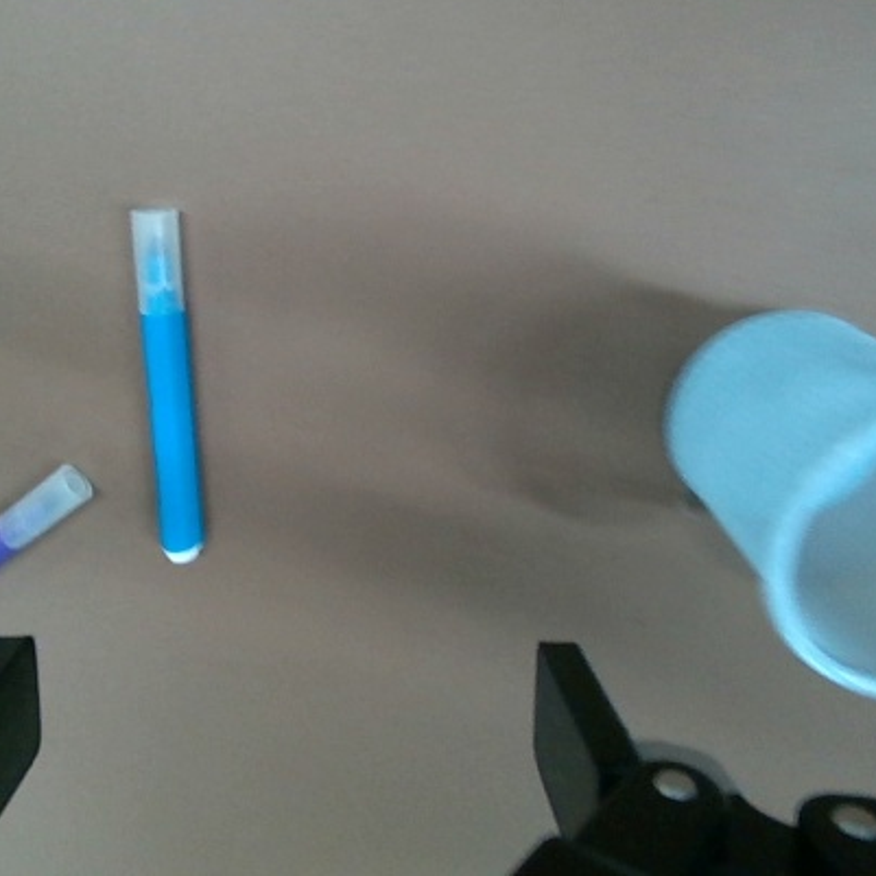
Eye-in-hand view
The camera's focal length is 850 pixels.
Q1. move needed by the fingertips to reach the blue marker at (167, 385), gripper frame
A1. 2.1 inches left, 1.3 inches up and 5.5 inches forward.

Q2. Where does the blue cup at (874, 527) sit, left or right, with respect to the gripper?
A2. Right.

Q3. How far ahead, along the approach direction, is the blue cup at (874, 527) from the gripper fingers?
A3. 4.6 inches.

